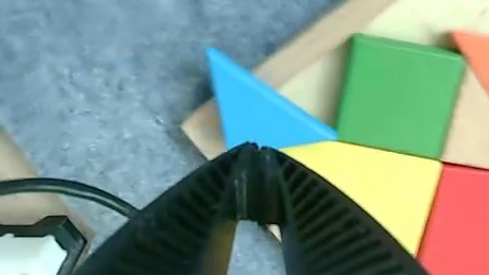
<question>To pick up the green square at column 400, row 90, how wide is it across?
A: 1.9 cm
B: 3.5 cm</question>
<answer>B</answer>
<question>Estimate depth: the green square at column 400, row 90.
A: 57.3 cm
B: 29.3 cm
C: 112.2 cm
D: 14.9 cm</question>
<answer>D</answer>
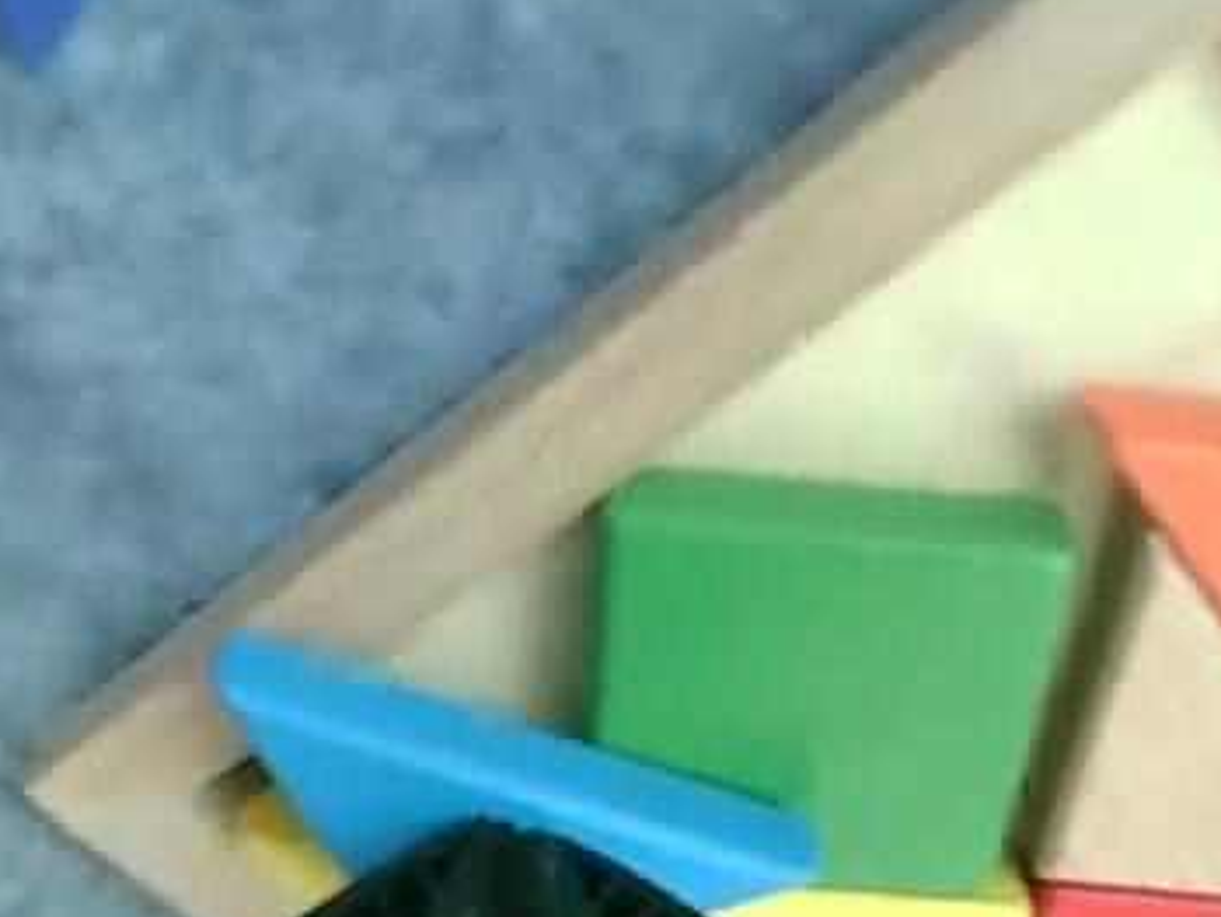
<question>To pick up the green square block at column 828, row 650, how wide is it across?
A: 1.8 cm
B: 11.9 cm
C: 3.4 cm
D: 6.3 cm</question>
<answer>C</answer>
<question>Estimate depth: the green square block at column 828, row 650.
A: 23.9 cm
B: 5.8 cm
C: 11.8 cm</question>
<answer>C</answer>
